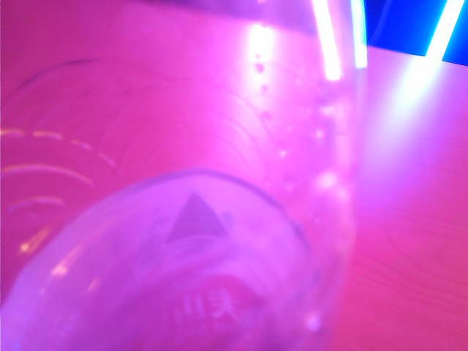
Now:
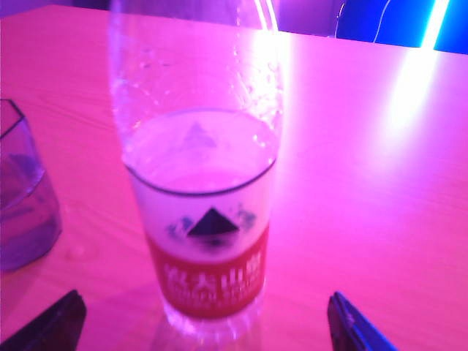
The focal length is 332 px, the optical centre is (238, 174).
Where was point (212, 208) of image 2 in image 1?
out of view
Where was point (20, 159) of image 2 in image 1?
out of view
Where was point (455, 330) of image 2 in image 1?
out of view
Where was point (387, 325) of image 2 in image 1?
out of view
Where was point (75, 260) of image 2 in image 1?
out of view
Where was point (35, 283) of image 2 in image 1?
out of view
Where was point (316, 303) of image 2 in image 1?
out of view
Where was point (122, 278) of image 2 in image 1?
out of view
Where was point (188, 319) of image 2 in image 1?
out of view
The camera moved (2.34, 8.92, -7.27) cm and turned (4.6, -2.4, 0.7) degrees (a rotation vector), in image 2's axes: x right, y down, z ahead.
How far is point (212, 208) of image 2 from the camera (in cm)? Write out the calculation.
Match in image 1: out of view, so can't triangulate
Estimated depth ~ 12.5 cm
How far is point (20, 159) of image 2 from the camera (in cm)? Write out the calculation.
Match in image 1: out of view, so can't triangulate
Estimated depth ~ 20.4 cm
